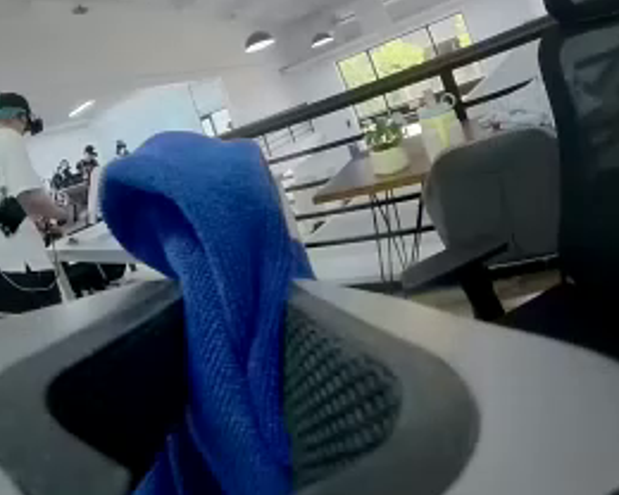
[INFO] the spot at pixel (405,165) depth: 114.1 centimeters
[INFO] the spot at pixel (403,153) observed depth: 113.4 centimeters
[INFO] distance between the spot at pixel (451,182) and the spot at pixel (405,165): 23.0 centimeters
[INFO] the spot at pixel (15,341) distance from lens: 6.4 centimeters
[INFO] farther item, the spot at pixel (524,246) vs the spot at pixel (210,253): The spot at pixel (524,246)
